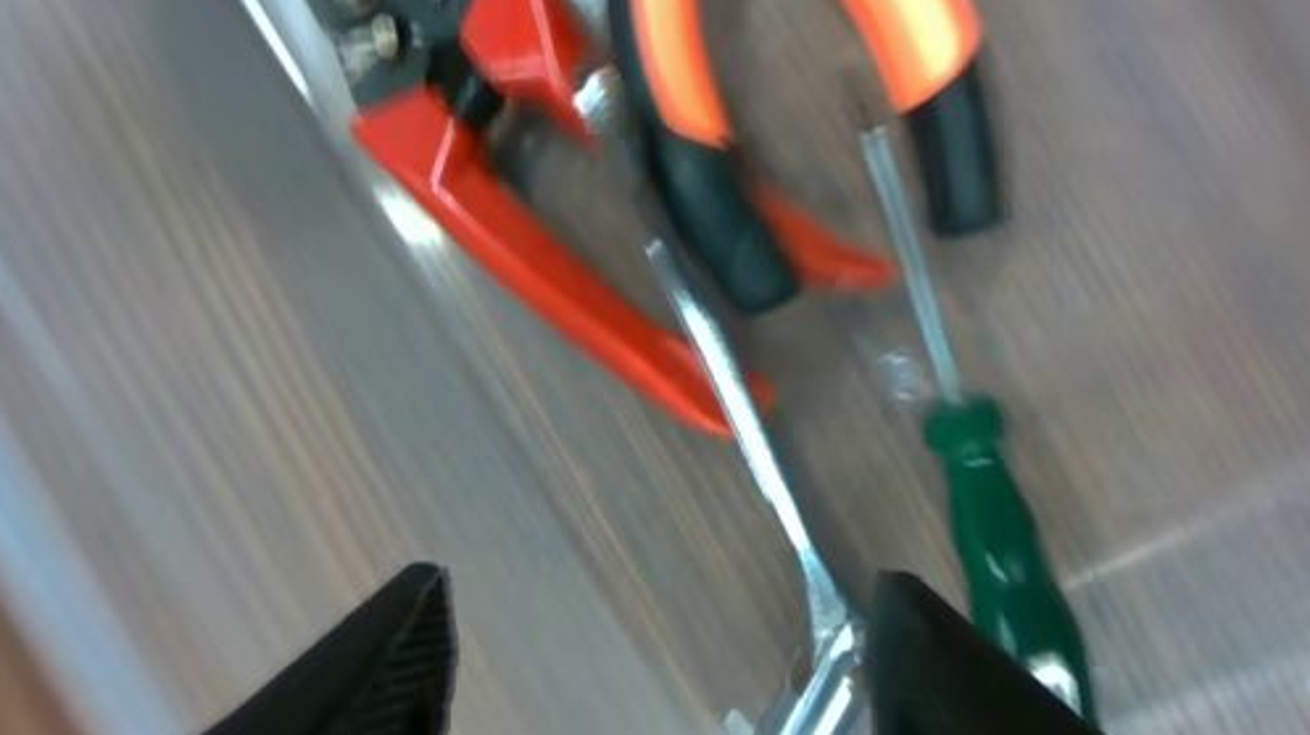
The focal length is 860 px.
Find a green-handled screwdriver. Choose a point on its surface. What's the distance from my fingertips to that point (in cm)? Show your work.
Where the fingertips would meet: pixel (657, 608), depth ≈ 9.5 cm
Green-handled screwdriver: pixel (1021, 612), depth ≈ 15.4 cm
Ahead = object depth − fingertip depth = 15.4 − 9.5 = 5.9 cm
Right of the fingertips ≈ 6.6 cm
Down from the fingertips ≈ 2.3 cm
Total distance = √(ahead² + right² + down²) = √(5.9² + 6.6² + 2.3²) = 9.1 cm
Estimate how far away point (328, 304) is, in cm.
19.6
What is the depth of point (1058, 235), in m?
0.16
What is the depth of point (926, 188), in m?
0.15
